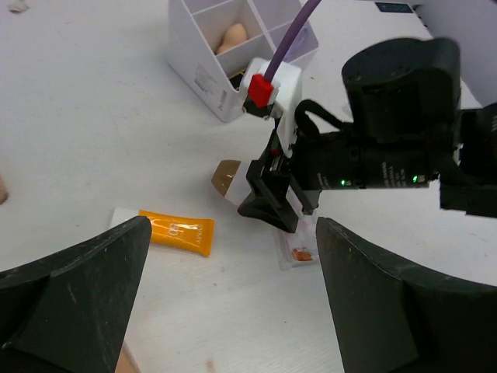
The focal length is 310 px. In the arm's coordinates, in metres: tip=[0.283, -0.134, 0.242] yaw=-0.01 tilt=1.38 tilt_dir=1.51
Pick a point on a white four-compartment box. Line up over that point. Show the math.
White four-compartment box: pixel (199, 22)
Going straight down, the gripper lands at: (182, 294)
Error right in the image ≈ -0.023 m (measured parallel to the ground, though from here the point appears right of the landing spot)
Error up in the image ≈ 0.313 m
Image right, in the arm's axes = (cos(yaw), sin(yaw)) = (cos(-0.01), sin(-0.01)) = (1.000, -0.010)
Image up, in the arm's axes = (-sin(yaw), cos(yaw)) = (0.010, 1.000)
Move = error right · image right + error up · image up = -0.023 · (1.000, -0.010) + 0.313 · (0.010, 1.000) = (-0.020, 0.313) m
Goal = tip + move = (0.283, -0.134) + (-0.020, 0.313) = (0.263, 0.179) m
Distance to move = √((-0.020)² + 0.313²) = 0.314 m
Lined up already (within 0.02 m)? 0.314 ≥ 0.02, so no
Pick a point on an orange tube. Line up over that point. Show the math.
Orange tube: pixel (192, 235)
Going straight down, the gripper lands at: (182, 294)
Error right in the image ≈ 0.003 m
Error up in the image ≈ 0.065 m
Image right, in the arm's axes = (cos(yaw), sin(yaw)) = (cos(-0.01), sin(-0.01)) = (1.000, -0.010)
Image up, in the arm's axes = (-sin(yaw), cos(yaw)) = (0.010, 1.000)
Move = error right · image right + error up · image up = 0.003 · (1.000, -0.010) + 0.065 · (0.010, 1.000) = (0.004, 0.065) m
Goal = tip + move = (0.283, -0.134) + (0.004, 0.065) = (0.287, -0.069) m
Distance to move = √(0.004² + 0.065²) = 0.065 m
Lined up already (within 0.02 m)? 0.065 ≥ 0.02, so no
